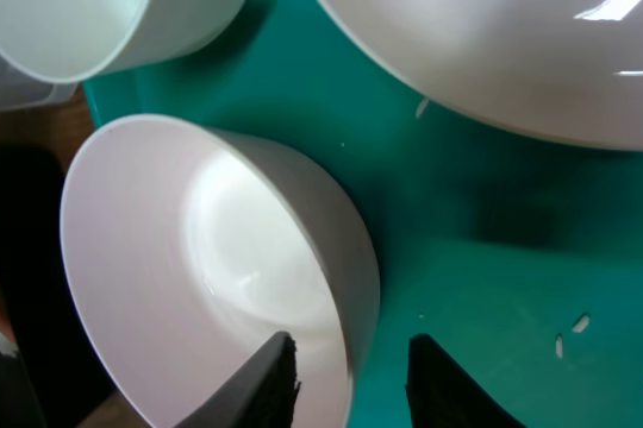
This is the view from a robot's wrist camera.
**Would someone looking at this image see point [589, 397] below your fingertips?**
Yes.

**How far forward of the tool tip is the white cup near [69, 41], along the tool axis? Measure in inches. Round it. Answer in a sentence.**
The forward distance from the fingertips along the gripper's pointing direction to the white cup near [69, 41] is 3in.

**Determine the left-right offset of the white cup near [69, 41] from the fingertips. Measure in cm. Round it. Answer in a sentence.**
For the fingers to line up with the white cup near [69, 41], the hand should shift 10cm to the left.

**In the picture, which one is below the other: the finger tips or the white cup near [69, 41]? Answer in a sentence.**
In the picture, the finger tips are below the white cup near [69, 41].

